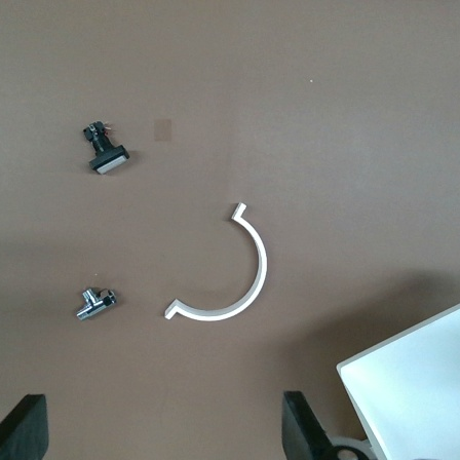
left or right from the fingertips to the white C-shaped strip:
Right.
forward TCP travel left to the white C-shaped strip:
15.9 inches.
